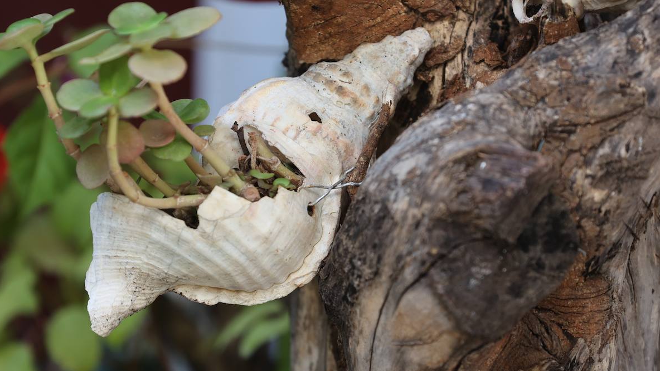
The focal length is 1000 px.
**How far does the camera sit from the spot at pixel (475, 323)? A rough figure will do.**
The distance from the camera to the spot at pixel (475, 323) is 15 inches.

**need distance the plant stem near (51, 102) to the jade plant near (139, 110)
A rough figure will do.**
The straight-line distance between the plant stem near (51, 102) and the jade plant near (139, 110) is 2 inches.

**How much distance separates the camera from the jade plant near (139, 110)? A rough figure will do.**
Seen from the camera, the jade plant near (139, 110) lies at a depth of 14 inches.

